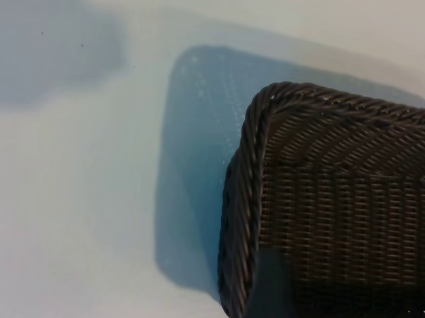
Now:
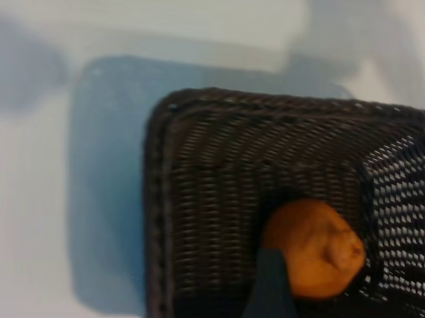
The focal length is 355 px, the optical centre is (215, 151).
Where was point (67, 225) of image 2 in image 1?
[157, 199]
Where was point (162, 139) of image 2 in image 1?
[262, 127]
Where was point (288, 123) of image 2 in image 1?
[378, 128]
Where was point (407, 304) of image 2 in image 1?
out of view
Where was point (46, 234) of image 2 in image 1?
[139, 205]
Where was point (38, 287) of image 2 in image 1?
[127, 251]
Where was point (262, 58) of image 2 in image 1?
[348, 66]
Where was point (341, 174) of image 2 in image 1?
[419, 189]
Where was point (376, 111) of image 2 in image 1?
out of view
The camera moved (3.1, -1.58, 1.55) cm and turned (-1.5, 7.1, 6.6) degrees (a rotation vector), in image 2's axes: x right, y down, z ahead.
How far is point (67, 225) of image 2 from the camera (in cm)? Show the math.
Match in image 1: (157, 199)
Lens distortion: small
Without the rotation = (157, 199) rotated by (1.5, -7.1, -6.6) degrees = (117, 200)
Parallax in x = 117 - 67 = 50 px
Pixels from centre = 117 - 215 = -98 px
Depth = (focal length × move right - pixels from centre × move ahead) / parallax = (355 × 3.1 - (-98) × 1.55) / 50 = (1100.5 - (-151.9)) / 50 = 1252.4 / 50 = 25.0 cm
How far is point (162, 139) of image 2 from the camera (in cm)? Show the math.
Match in image 1: (262, 127)
Lens distortion: small
Without the rotation = (262, 127) rotated by (1.5, -7.1, -6.6) degrees = (214, 115)
Parallax in x = 214 - 162 = 52 px
Pixels from centre = 214 - 215 = -1 px
Depth = (focal length × move right - pixels from centre × move ahead) / parallax = (355 × 3.1 - (-1) × 1.55) / 52 = (1100.5 - (-1.55)) / 52 = 1102.05 / 52 = 21.2 cm
